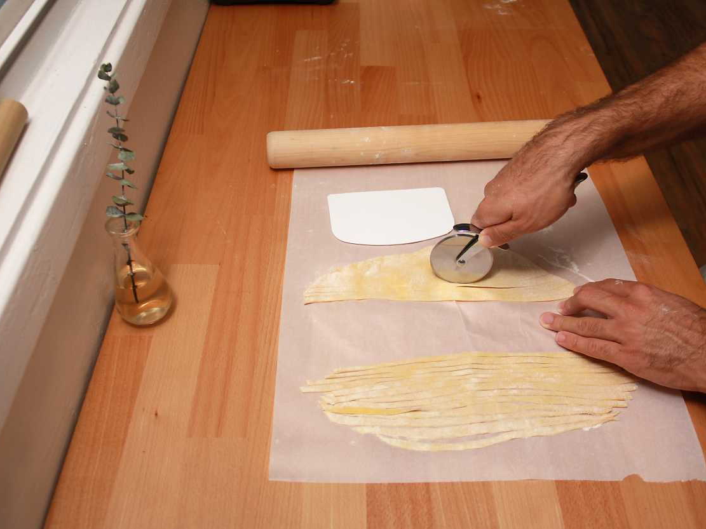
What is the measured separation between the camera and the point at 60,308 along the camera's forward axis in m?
0.69

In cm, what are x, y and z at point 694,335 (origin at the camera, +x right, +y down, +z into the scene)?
(45, 9, 73)

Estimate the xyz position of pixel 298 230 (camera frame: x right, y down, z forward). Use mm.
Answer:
(-91, -57, 909)

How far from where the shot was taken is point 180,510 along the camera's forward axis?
640 mm

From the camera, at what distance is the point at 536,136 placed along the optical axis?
0.85 meters

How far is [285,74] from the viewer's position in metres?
1.16

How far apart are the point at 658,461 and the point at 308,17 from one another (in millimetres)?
1128

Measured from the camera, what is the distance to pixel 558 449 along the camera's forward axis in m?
0.70

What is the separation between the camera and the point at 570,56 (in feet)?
3.96

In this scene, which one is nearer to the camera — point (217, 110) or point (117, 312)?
point (117, 312)

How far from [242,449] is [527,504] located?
35cm

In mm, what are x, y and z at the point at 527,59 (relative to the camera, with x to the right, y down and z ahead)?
(381, -448, 1207)

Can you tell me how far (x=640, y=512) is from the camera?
0.65 meters

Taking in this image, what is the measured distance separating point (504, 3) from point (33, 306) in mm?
1237

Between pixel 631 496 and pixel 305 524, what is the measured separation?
390mm

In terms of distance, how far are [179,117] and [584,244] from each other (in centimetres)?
78

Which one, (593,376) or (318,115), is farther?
(318,115)

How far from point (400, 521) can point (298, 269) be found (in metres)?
0.39

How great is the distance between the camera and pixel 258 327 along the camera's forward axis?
79cm

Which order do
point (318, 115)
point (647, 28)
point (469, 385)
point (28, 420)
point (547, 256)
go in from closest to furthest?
point (28, 420)
point (469, 385)
point (547, 256)
point (318, 115)
point (647, 28)

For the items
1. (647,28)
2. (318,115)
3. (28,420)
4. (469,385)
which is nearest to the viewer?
(28,420)

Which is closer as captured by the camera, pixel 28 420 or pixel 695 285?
pixel 28 420

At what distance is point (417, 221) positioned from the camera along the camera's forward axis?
939 mm
